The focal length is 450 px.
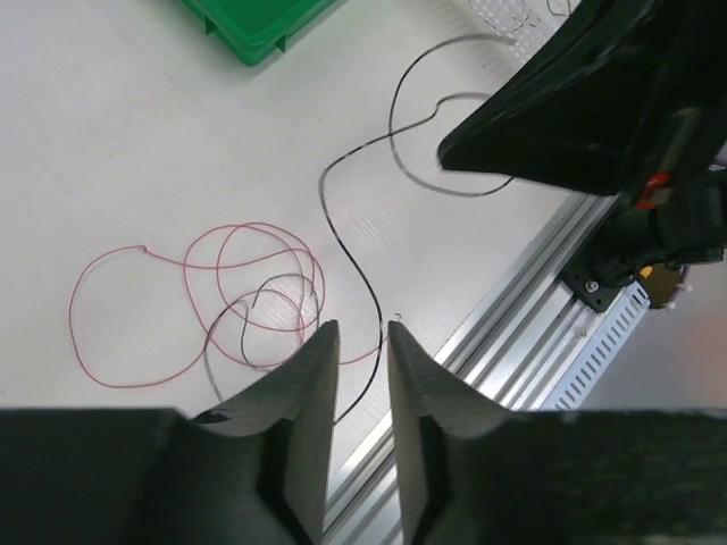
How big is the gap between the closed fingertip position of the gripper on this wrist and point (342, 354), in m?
0.300

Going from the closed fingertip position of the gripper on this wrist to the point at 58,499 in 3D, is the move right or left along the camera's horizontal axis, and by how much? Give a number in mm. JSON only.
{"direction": "left", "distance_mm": 18}

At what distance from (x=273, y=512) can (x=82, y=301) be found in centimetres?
40.0

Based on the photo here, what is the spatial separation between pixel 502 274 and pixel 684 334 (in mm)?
274

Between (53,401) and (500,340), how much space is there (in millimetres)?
432

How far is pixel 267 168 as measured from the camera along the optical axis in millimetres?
443

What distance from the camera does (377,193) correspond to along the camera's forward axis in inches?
18.38

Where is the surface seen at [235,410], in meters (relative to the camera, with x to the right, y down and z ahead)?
(-0.020, 0.022, 0.078)

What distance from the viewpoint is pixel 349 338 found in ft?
1.469

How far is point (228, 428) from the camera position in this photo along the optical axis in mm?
68

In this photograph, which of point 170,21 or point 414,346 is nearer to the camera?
point 414,346

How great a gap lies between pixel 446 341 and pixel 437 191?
0.162 meters

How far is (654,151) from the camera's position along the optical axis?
0.542 feet

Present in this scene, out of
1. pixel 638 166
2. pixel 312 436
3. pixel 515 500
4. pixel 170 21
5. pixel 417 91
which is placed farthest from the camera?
pixel 417 91

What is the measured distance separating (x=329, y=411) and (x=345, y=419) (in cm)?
32.4

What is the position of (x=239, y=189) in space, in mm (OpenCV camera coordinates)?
(-109, -94, 435)

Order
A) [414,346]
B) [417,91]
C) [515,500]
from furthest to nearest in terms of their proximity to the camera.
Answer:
[417,91], [414,346], [515,500]

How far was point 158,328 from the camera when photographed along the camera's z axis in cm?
40.8

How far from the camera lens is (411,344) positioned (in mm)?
119

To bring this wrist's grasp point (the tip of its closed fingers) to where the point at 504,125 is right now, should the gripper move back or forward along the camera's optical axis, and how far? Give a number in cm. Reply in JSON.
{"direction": "forward", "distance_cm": 3.5}

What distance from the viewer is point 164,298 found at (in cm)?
41.1

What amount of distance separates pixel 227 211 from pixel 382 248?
15.7 cm

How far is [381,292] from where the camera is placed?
459 mm

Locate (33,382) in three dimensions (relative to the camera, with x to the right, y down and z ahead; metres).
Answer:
(-0.268, 0.081, 0.382)

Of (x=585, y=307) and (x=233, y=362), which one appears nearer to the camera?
(x=233, y=362)

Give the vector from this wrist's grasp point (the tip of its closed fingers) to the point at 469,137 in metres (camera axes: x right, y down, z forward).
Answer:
(0.054, -0.083, 0.046)

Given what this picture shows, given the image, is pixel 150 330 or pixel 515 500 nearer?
pixel 515 500
